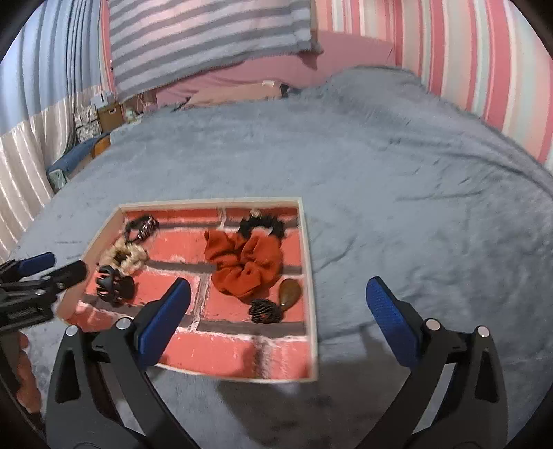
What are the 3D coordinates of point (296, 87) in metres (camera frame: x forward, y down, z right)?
(1.386, -0.998, 0.149)

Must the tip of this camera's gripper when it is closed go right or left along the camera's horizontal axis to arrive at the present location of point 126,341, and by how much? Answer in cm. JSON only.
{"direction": "left", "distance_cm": 5.5}

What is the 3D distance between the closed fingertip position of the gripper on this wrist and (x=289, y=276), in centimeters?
12.4

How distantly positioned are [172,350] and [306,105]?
1098mm

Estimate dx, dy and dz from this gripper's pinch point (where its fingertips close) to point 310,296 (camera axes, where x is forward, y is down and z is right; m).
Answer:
(0.065, 0.037, 0.031)

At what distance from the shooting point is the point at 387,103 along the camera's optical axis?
2.028ft

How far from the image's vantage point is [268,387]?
0.151 metres

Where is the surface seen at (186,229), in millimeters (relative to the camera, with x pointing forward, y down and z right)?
(316, 16, -142)

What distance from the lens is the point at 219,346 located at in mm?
183

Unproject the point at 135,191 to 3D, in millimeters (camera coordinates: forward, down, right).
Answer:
(428, -68, -338)

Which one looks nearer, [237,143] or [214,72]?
[237,143]

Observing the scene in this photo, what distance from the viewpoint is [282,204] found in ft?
1.034

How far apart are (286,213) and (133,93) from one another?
1921 millimetres

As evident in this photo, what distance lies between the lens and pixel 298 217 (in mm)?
310

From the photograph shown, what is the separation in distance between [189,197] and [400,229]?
37.1cm

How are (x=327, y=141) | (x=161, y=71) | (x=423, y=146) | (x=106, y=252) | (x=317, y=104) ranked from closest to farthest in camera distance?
(x=106, y=252) < (x=423, y=146) < (x=327, y=141) < (x=317, y=104) < (x=161, y=71)

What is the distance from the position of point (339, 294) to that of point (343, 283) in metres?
0.016

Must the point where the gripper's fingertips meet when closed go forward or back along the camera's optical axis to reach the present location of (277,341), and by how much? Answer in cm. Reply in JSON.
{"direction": "forward", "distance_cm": 5.9}

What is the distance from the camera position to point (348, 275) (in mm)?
244

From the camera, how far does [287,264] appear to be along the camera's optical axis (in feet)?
0.857

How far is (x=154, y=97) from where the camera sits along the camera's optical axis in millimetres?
1393

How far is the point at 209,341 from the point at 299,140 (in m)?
0.556

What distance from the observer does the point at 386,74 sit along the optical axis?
102.7 cm

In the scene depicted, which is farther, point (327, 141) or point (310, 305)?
point (327, 141)

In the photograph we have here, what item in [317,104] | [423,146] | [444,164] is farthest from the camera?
[317,104]

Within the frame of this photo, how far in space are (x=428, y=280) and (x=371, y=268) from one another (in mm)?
81

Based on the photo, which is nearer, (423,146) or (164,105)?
(423,146)
